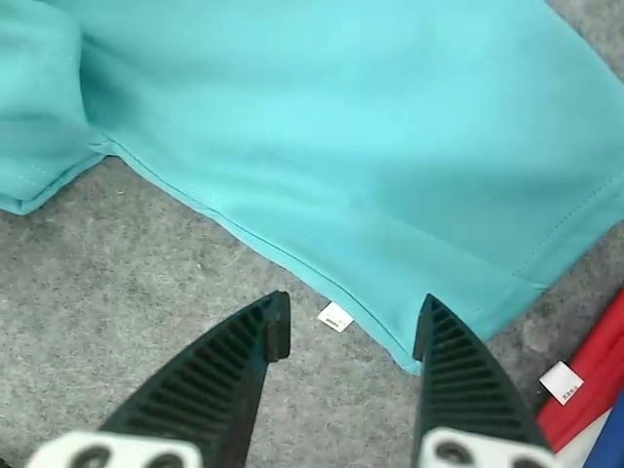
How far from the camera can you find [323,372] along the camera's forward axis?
0.222m

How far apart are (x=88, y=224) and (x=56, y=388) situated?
0.298ft

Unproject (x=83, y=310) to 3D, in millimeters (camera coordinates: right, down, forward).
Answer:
(-110, 35, 205)

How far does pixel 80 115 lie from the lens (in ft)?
0.520

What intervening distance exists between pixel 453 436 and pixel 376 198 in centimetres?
11.9

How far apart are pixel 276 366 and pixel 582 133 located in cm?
17.1

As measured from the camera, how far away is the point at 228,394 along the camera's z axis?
0.090 metres

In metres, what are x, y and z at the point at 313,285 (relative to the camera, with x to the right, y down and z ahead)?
(-0.003, 0.022, 0.189)

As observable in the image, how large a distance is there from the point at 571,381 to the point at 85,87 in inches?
9.72

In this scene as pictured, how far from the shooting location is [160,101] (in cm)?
17.0

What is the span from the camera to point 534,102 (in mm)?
175

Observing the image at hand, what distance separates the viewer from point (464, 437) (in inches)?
2.98

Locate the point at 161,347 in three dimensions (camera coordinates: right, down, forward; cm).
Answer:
(-7.7, 5.5, 21.3)

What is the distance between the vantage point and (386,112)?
0.563 feet

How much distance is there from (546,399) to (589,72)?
0.516 feet

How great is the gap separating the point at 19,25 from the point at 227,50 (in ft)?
0.231

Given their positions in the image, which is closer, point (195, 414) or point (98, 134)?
point (195, 414)

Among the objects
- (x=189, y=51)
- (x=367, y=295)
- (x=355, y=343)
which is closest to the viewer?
(x=189, y=51)

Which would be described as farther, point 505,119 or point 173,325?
point 173,325

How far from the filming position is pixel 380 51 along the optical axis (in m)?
0.166

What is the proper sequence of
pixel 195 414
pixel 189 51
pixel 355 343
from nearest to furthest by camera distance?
pixel 195 414, pixel 189 51, pixel 355 343

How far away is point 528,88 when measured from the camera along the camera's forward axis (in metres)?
0.174

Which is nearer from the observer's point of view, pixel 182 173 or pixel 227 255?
pixel 182 173
